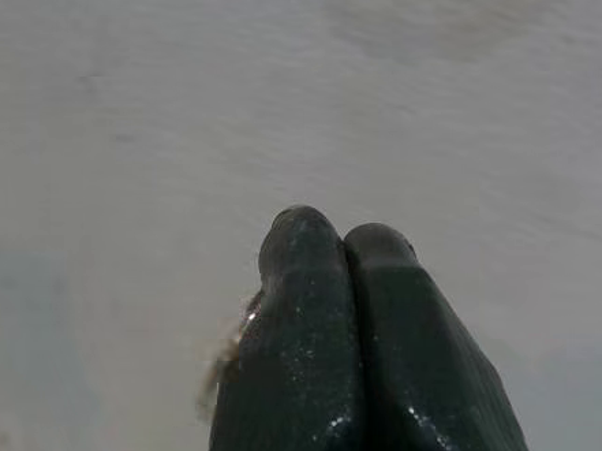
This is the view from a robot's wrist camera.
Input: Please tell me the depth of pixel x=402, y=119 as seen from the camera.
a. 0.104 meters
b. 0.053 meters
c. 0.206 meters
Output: c. 0.206 meters
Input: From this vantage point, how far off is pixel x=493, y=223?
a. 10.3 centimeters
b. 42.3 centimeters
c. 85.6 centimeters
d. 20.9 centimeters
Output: d. 20.9 centimeters
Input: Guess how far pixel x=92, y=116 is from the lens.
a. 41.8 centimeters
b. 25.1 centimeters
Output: b. 25.1 centimeters
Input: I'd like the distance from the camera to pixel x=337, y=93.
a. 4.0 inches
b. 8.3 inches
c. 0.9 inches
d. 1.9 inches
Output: b. 8.3 inches
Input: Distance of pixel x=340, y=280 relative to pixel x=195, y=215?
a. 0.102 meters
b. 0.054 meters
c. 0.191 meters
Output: c. 0.191 meters
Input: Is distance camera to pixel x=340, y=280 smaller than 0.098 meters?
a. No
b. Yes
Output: b. Yes
